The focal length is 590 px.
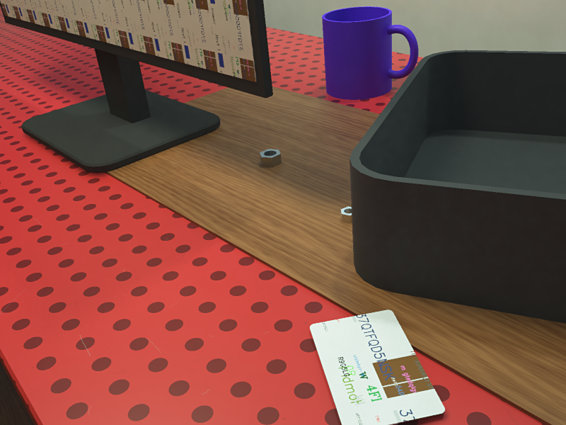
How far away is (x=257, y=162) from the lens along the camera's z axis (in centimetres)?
59.3

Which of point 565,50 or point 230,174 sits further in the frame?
point 565,50

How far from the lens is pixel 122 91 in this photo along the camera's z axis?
2.241ft

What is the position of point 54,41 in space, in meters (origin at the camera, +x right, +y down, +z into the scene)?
(-0.460, -0.345, 1.195)

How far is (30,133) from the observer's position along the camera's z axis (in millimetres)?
708

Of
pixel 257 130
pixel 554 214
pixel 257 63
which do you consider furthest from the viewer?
pixel 257 130

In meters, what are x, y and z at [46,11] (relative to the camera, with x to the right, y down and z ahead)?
(-0.293, -0.248, 0.733)

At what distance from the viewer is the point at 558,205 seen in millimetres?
320

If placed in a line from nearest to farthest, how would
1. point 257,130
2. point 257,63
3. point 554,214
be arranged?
1. point 554,214
2. point 257,63
3. point 257,130

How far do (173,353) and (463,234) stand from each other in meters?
0.19

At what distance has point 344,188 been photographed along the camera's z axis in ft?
1.73

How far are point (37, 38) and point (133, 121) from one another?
2.245 ft

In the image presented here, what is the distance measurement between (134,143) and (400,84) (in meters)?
0.35

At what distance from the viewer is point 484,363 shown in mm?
332

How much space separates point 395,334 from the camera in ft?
1.17

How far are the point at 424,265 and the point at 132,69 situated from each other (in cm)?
44.4

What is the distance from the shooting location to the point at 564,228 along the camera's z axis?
1.065 feet

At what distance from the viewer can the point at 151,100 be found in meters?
0.77

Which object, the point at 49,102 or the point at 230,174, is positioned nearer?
the point at 230,174

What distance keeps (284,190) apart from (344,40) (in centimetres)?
25.8

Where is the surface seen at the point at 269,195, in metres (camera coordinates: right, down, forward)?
(-0.012, -0.016, 0.530)

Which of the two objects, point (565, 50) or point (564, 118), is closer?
point (564, 118)

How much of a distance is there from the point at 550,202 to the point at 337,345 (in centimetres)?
14.5
